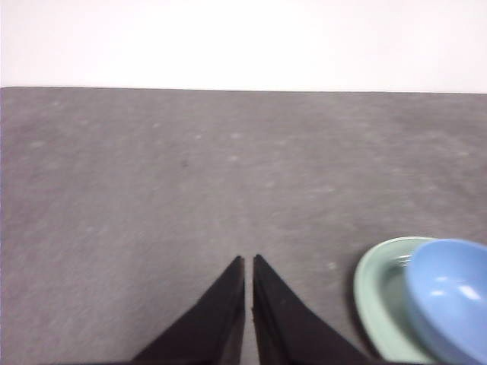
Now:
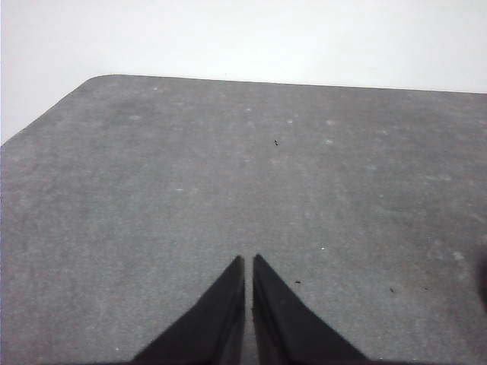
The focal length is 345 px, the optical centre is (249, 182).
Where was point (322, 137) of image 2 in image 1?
[227, 153]
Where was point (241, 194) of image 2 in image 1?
[151, 227]
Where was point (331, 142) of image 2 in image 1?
[235, 159]
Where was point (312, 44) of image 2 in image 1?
[216, 53]
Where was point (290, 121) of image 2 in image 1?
[198, 136]
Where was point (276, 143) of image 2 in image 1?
[185, 164]
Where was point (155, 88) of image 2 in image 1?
[56, 103]
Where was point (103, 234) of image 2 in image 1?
[15, 291]
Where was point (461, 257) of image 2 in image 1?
[334, 267]
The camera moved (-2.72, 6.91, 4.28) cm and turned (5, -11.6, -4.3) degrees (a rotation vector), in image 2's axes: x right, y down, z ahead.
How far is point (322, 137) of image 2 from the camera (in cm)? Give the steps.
In image 1: (227, 153)
Lens distortion: small
With the camera's turn undone = (227, 153) rotated by (-5, 11.6, 4.3) degrees = (298, 184)
Parallax in y = 184 − 137 = 47 px
Pixels from centre = 184 − 182 = 2 px
Depth = (focal length × move down − pixels from centre × move ahead) ÷ parallax = (345 × 6.91 − 2 × 4.28) ÷ 47 = (2383.95 − 8.56) ÷ 47 = 2375.39 ÷ 47 = 50.5 cm
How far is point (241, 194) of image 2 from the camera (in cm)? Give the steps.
In image 1: (151, 227)
Lens distortion: small
With the camera's turn undone = (151, 227) rotated by (-5, 11.6, 4.3) degrees = (218, 251)
Parallax in y = 251 − 194 = 57 px
Pixels from centre = 251 − 182 = 69 px
Depth = (focal length × move down − pixels from centre × move ahead) ÷ parallax = (345 × 6.91 − 69 × 4.28) ÷ 57 = (2383.95 − 295.32) ÷ 57 = 2088.63 ÷ 57 = 36.6 cm
